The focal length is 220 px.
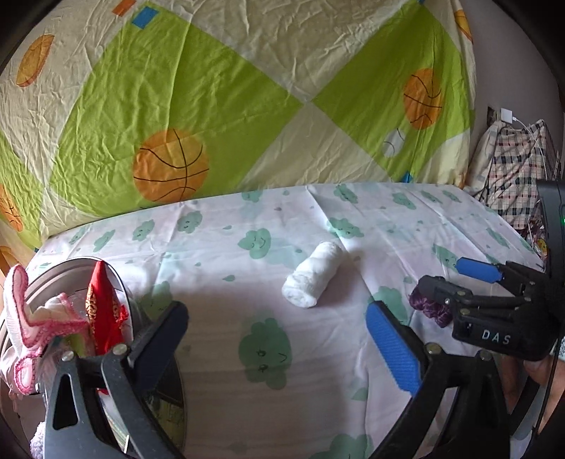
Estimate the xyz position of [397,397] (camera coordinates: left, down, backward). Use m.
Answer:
(-0.095, 0.122, -0.115)

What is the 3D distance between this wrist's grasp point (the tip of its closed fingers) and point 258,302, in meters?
0.082

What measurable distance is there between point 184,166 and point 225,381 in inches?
13.00

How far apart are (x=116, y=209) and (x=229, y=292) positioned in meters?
0.331

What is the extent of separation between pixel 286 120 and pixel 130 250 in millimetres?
334

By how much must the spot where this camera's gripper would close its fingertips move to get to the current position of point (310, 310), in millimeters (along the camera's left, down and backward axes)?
(-33, 31, -65)

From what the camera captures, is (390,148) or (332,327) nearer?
(332,327)

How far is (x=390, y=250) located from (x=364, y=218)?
82 millimetres

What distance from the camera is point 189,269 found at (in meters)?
0.247

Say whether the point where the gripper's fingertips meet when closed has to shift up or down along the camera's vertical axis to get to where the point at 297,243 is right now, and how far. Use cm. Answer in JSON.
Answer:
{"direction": "up", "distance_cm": 3.2}

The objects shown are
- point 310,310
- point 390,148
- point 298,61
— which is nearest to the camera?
point 310,310

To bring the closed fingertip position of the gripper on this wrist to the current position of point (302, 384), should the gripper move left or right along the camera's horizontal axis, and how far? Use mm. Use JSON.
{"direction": "right", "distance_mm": 20}

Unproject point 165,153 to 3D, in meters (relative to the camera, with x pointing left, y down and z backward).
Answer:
(0.186, -0.147, -0.307)

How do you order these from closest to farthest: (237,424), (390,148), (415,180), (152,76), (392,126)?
(237,424) < (152,76) < (392,126) < (390,148) < (415,180)

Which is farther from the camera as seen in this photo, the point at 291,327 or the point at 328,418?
the point at 291,327

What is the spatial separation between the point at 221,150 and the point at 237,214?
11.4 cm

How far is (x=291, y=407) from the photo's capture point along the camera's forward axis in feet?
0.405

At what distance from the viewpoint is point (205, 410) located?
0.391ft

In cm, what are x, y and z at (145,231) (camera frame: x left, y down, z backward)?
(22.7, -1.8, -32.5)

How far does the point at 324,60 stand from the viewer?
0.847 feet

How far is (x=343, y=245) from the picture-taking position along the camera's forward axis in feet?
0.880

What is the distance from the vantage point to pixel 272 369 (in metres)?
0.150

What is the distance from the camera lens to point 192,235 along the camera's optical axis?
0.305 meters

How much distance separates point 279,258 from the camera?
0.257m

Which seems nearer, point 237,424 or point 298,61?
point 237,424

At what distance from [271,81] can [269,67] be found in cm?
2.6

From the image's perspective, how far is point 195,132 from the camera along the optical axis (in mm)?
299
